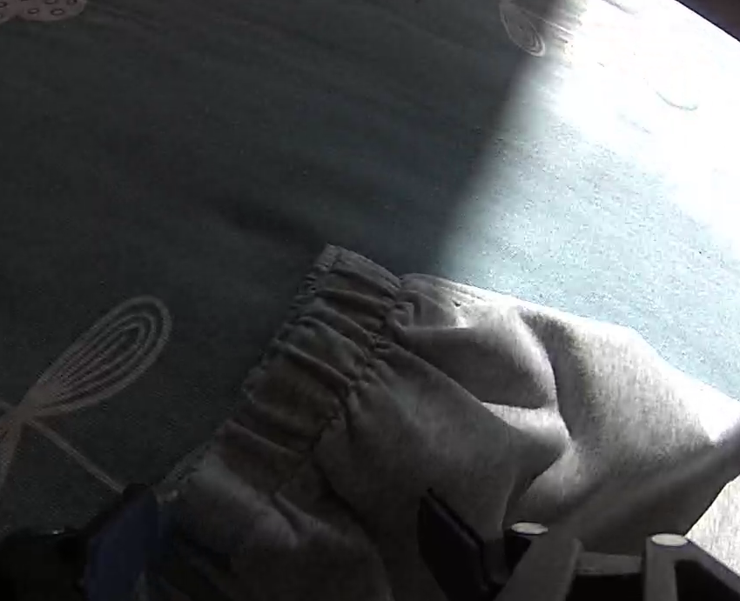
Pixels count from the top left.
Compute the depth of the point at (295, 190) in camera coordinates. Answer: It's roughly 29.6 centimeters from the lens.
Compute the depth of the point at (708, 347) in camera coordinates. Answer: It's roughly 30.6 centimeters from the lens.
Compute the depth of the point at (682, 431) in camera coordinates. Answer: It's roughly 23.3 centimeters from the lens.
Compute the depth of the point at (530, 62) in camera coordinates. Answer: It's roughly 42.1 centimeters from the lens.
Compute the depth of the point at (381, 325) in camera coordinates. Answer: It's roughly 21.8 centimeters from the lens.
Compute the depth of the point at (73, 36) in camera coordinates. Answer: It's roughly 33.5 centimeters from the lens.
